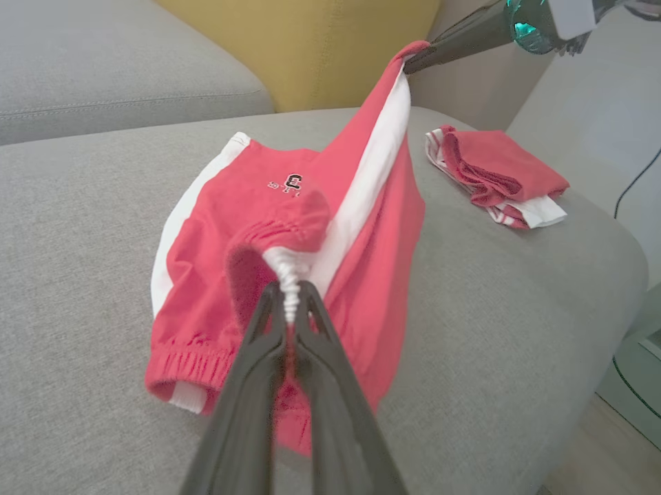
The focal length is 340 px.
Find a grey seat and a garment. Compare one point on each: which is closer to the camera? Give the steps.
Grey seat: pixel (5, 234), depth: about 23.0 cm
Garment: pixel (513, 184), depth: about 37.4 cm
Depths: 23.0 < 37.4
Closer to the camera: grey seat
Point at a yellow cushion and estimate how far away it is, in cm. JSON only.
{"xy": [317, 45], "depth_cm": 60.9}
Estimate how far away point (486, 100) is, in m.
0.700
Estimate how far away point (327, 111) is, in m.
0.531
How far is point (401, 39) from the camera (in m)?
0.666
